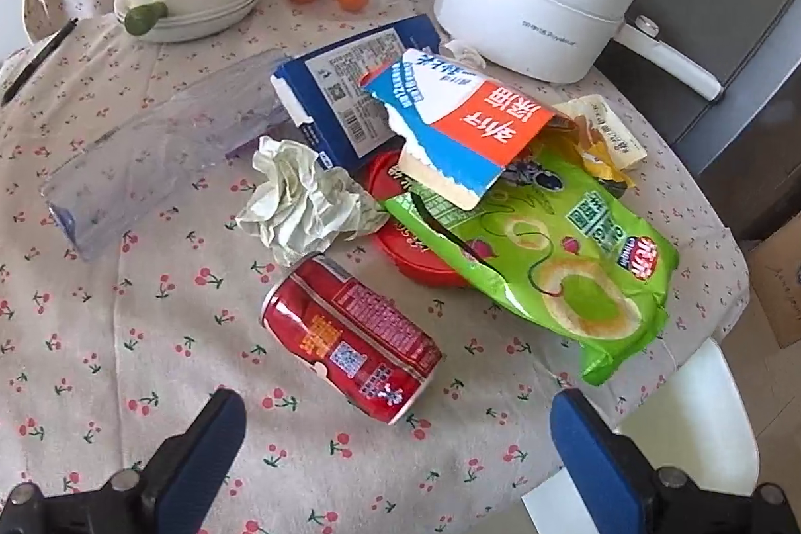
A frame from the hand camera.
breadth of the red can @ column 327, row 317 = 0.050 m
the red can @ column 327, row 317 measured length = 0.083 m
camera depth of the white tissue @ column 305, row 206 = 0.224 m
